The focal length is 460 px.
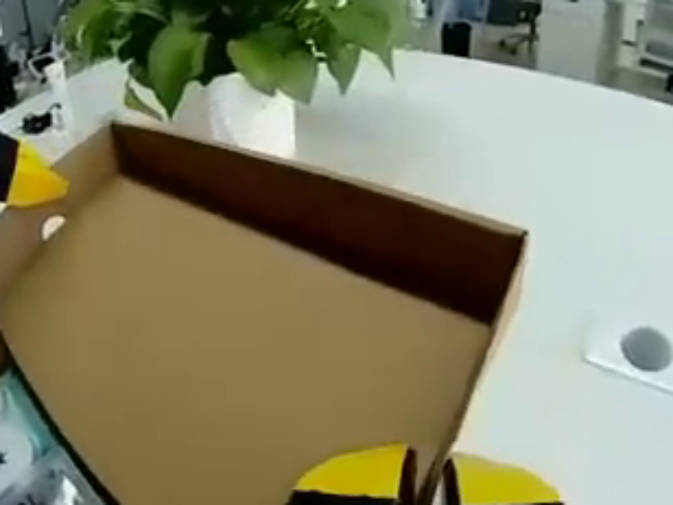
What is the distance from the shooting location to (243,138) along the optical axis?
495 millimetres

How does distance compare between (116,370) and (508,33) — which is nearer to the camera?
(116,370)

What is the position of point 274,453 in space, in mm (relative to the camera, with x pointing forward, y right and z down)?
(157, -25, 73)

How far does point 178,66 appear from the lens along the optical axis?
339 millimetres

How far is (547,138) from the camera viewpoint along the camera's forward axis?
529 millimetres

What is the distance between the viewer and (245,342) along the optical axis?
0.192 metres

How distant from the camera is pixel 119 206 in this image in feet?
0.907

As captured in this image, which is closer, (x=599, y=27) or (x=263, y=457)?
(x=263, y=457)

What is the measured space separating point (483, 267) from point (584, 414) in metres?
0.150

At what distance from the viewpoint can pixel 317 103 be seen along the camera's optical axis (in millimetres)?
695

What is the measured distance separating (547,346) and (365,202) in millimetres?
184

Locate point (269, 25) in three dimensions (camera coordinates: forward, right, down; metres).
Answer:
(0.399, -0.071, -0.213)

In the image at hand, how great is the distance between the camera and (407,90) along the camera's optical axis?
2.327 ft

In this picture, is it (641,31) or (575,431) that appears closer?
(575,431)

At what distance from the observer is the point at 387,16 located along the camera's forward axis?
0.410 m

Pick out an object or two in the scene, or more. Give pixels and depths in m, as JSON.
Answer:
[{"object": "brown cardboard lid", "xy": [239, 350], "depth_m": 0.190}]

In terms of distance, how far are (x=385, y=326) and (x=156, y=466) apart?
11.1 cm

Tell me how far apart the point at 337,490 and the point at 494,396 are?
0.201 metres
